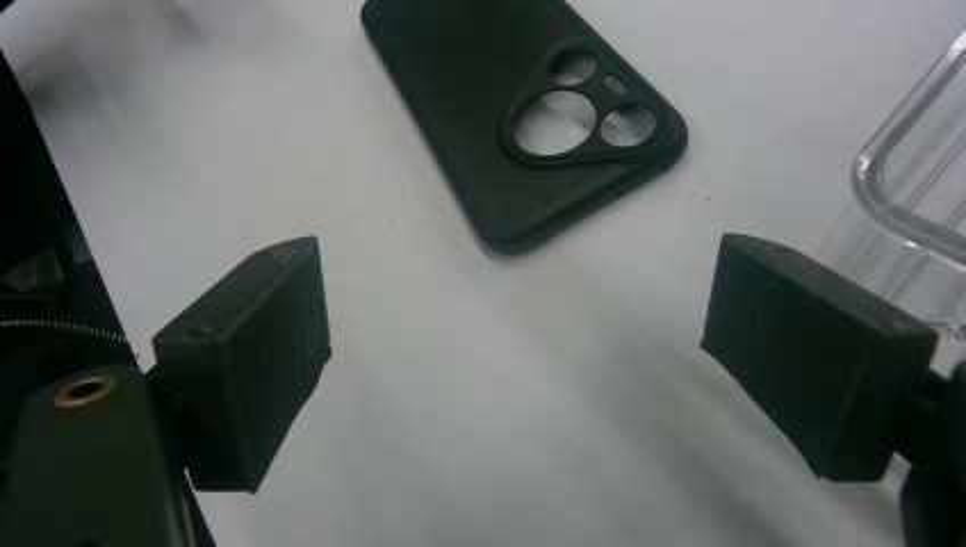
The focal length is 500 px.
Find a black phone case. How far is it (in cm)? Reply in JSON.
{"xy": [468, 51], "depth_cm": 20.0}
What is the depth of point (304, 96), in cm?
23.9
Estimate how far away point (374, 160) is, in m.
0.20
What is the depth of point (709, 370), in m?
0.13
